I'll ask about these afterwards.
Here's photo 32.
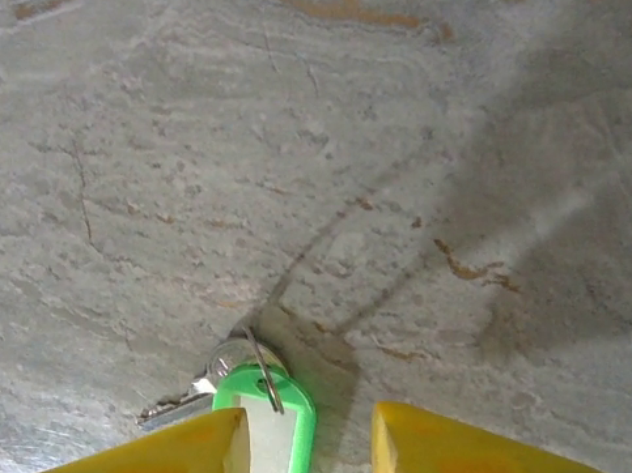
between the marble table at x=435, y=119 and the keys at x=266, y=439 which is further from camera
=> Looking at the marble table at x=435, y=119 and the keys at x=266, y=439, the one further back is the keys.
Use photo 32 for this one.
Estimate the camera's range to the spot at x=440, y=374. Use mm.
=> The depth of the spot at x=440, y=374 is 97 millimeters.
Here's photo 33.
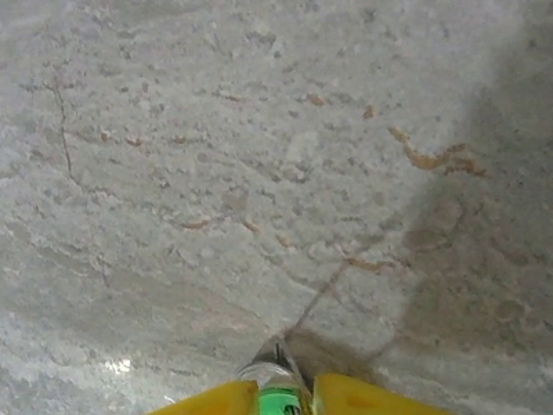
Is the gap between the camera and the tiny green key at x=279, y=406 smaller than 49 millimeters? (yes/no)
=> no
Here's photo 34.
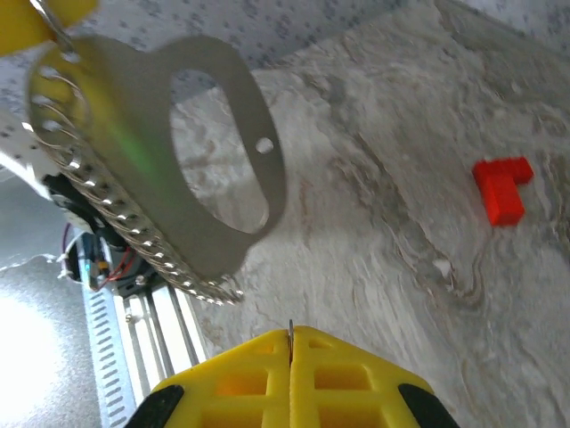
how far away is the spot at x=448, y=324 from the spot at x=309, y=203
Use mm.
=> The distance separating the spot at x=309, y=203 and the spot at x=448, y=324 is roughly 231 millimeters.
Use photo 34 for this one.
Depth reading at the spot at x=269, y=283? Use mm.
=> Relative to the camera, the spot at x=269, y=283 sits at a depth of 437 millimeters.
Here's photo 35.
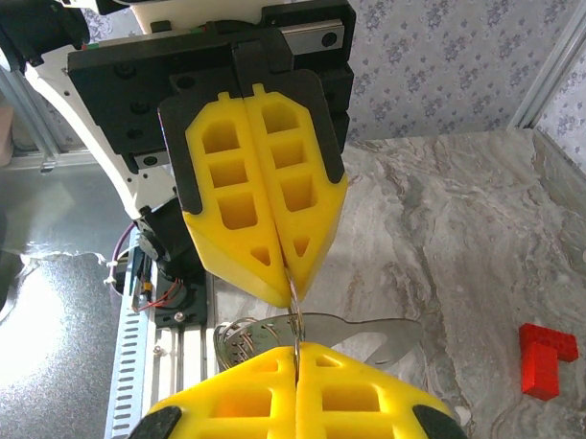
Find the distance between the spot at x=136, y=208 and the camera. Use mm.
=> Relative to the camera, the spot at x=136, y=208 sits at a depth of 436 millimeters.
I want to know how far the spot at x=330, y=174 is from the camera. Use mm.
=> The distance from the camera to the spot at x=330, y=174 is 115 millimeters.
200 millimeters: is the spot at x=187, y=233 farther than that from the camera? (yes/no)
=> yes
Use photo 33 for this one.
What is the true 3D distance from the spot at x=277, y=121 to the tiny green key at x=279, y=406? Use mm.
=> As the crow flies, the spot at x=277, y=121 to the tiny green key at x=279, y=406 is 54 millimeters.
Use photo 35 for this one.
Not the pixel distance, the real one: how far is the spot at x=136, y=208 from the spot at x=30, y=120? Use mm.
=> In the real scene, the spot at x=136, y=208 and the spot at x=30, y=120 are separated by 402 millimeters, point to point.
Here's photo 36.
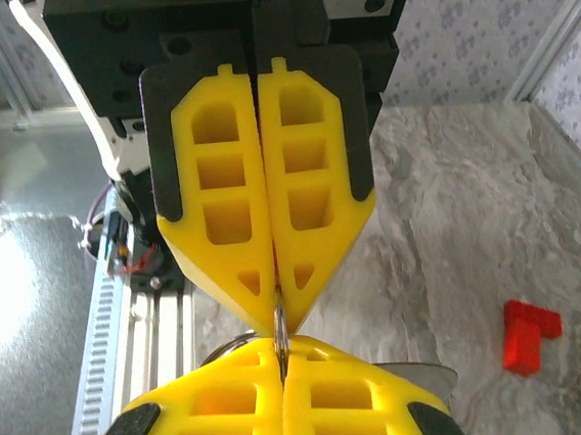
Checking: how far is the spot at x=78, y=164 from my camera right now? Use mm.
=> The spot at x=78, y=164 lies at roughly 649 millimeters from the camera.
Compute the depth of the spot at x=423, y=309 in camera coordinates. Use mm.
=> The range from the camera to the spot at x=423, y=309 is 545 millimeters.
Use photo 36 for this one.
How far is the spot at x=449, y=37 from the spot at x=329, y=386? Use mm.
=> Straight-line distance, the spot at x=449, y=37 to the spot at x=329, y=386: 842 millimeters.
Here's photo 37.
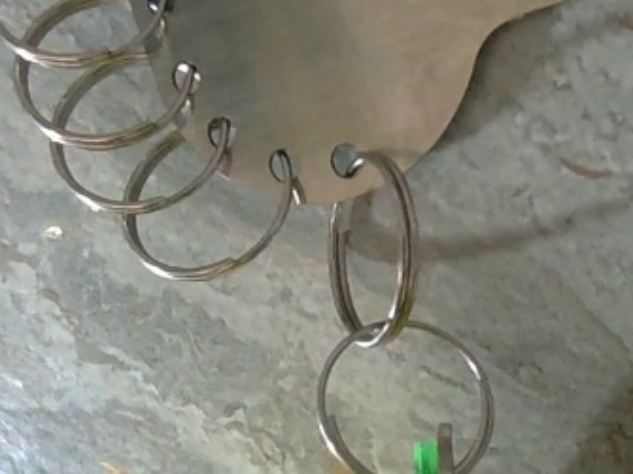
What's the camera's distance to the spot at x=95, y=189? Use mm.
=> The range from the camera to the spot at x=95, y=189 is 115 millimeters.
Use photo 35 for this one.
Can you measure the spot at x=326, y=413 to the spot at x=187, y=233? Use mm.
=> Measured point to point, the spot at x=326, y=413 and the spot at x=187, y=233 are 427 millimeters apart.
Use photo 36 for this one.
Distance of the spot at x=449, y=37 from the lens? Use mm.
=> Along the camera's viewing axis, the spot at x=449, y=37 is 764 millimeters out.
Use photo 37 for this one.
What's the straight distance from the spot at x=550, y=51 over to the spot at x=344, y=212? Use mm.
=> Straight-line distance, the spot at x=550, y=51 to the spot at x=344, y=212: 33 millimeters.
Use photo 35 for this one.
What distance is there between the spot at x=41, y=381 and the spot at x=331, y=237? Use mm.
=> The distance from the spot at x=41, y=381 to the spot at x=331, y=237 is 509 millimeters.
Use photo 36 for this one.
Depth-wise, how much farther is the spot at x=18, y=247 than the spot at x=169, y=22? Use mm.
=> The spot at x=18, y=247 is farther from the camera than the spot at x=169, y=22 by 447 millimeters.
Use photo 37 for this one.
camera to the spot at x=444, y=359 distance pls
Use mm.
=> The spot at x=444, y=359 lies at roughly 95 millimeters from the camera.
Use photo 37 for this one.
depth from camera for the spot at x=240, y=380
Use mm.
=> The spot at x=240, y=380 lies at roughly 109 millimeters from the camera.
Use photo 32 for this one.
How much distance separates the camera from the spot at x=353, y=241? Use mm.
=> Looking through the camera, the spot at x=353, y=241 is about 93 millimeters away.
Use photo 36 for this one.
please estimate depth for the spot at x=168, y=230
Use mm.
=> The range from the camera to the spot at x=168, y=230 is 89 millimeters.
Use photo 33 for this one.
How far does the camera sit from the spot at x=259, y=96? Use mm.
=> Measured from the camera, the spot at x=259, y=96 is 97 millimeters away.
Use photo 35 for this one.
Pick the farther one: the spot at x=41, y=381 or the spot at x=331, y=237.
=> As for the spot at x=41, y=381 and the spot at x=331, y=237, the farther away is the spot at x=41, y=381.
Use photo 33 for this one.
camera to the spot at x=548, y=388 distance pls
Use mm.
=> The spot at x=548, y=388 appears at a camera distance of 85 millimeters.
